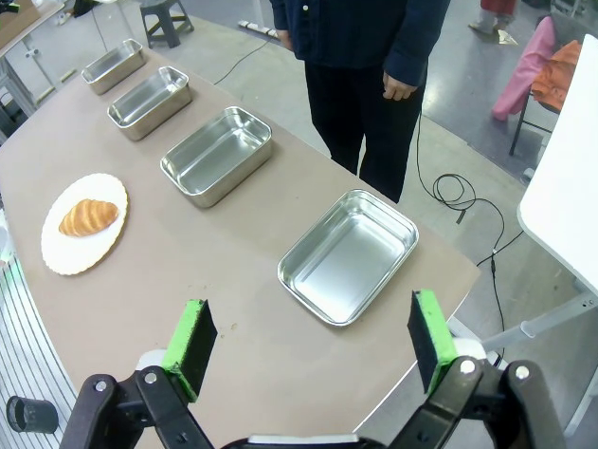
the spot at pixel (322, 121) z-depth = 106.0 centimeters
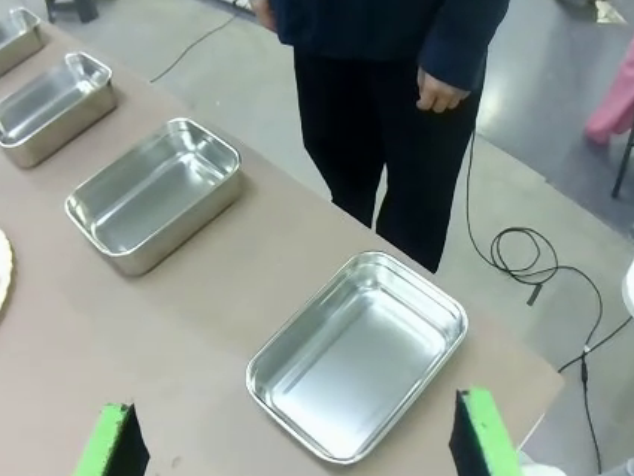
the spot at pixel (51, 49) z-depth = 83.1 centimeters
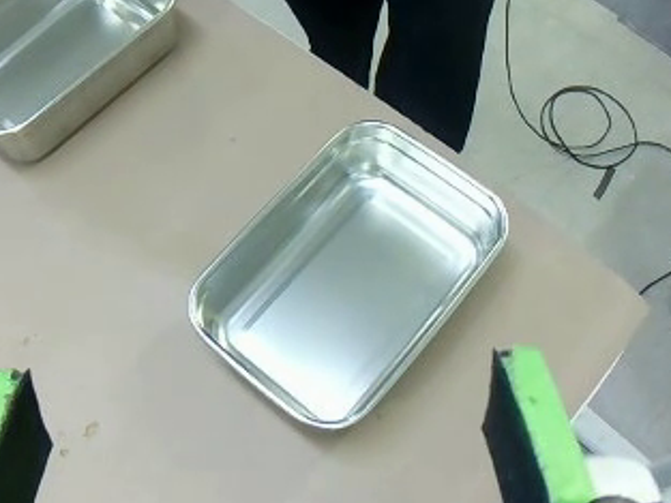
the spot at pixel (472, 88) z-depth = 115.0 centimeters
